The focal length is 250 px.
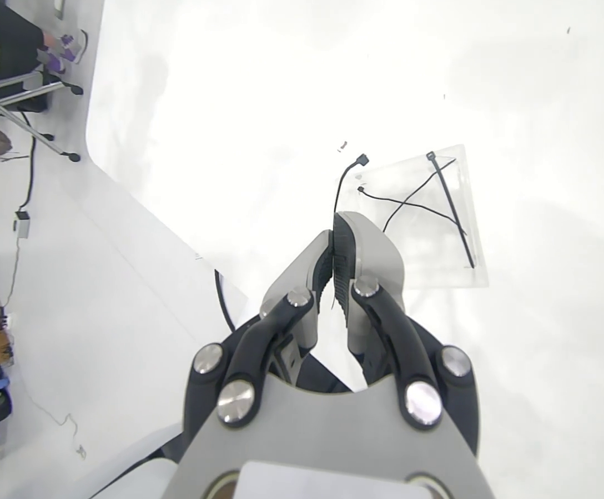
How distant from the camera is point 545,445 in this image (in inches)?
7.02

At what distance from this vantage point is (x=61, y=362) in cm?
247.4

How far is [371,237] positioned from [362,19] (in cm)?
21.4

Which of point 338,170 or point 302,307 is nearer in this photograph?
point 302,307

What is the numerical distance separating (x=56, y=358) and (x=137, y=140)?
9.865 feet

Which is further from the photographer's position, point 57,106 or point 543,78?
point 57,106

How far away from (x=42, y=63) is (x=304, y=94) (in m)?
2.63

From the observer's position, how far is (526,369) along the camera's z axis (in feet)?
0.58

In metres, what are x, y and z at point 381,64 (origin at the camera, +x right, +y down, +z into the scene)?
(0.068, -0.158, 0.189)

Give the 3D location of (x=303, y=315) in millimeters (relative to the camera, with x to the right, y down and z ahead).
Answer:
(1, 21, 84)

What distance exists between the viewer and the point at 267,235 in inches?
11.44

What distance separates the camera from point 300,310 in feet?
0.28

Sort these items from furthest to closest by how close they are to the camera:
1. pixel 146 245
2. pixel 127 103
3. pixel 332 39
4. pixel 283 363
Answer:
pixel 146 245
pixel 127 103
pixel 332 39
pixel 283 363

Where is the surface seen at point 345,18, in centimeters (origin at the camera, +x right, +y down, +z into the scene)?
(3.9, -20.7, 19.9)

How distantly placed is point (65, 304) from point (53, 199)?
2.859 feet

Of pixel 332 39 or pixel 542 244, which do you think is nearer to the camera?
pixel 542 244

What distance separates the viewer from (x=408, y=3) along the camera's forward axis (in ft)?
0.56

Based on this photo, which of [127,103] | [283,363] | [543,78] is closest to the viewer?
[283,363]

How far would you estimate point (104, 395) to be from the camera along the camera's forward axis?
6.876ft

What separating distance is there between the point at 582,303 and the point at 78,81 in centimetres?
271.6

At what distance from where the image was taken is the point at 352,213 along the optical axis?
120 mm

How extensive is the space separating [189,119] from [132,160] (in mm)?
143

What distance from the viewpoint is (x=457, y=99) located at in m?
0.17
